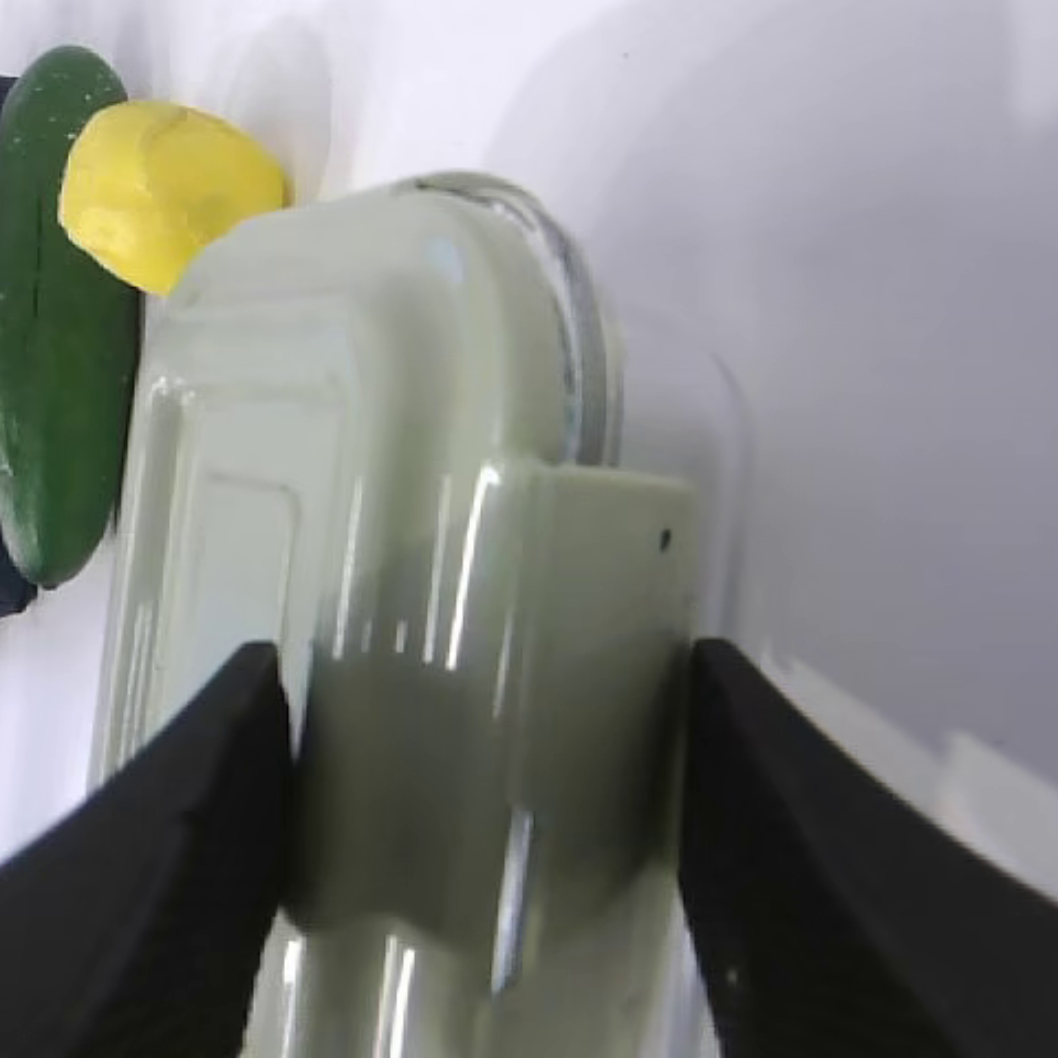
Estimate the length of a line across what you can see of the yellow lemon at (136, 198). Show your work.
Actual size: about 4.9 cm
Endpoints: (77, 244), (232, 127)
Size in the image = sqrt((232 - 77)^2 + (244 - 127)^2) = 194 px
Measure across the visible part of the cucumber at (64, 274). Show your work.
Actual size: about 18.1 cm
Endpoints: (51, 585), (74, 48)
Size in the image = sqrt((74 - 51)^2 + (585 - 48)^2) = 537 px
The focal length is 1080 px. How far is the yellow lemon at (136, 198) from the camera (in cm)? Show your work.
Distance from the camera = focal length * actual size / size in the image = 1080 * 4.9 / 194 = 27.3 cm
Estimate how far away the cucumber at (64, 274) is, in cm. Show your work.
Distance from the camera = focal length * actual size / size in the image = 1080 * 18.1 / 537 = 36.4 cm
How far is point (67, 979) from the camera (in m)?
0.06
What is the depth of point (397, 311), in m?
0.12
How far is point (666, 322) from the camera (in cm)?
17.7
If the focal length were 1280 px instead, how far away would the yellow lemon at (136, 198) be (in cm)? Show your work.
Distance from the camera = focal length * actual size / size in the image = 1280 * 4.9 / 194 = 32.3 cm
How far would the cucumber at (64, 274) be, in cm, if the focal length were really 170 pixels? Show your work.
Distance from the camera = focal length * actual size / size in the image = 170 * 18.1 / 537 = 5.7 cm
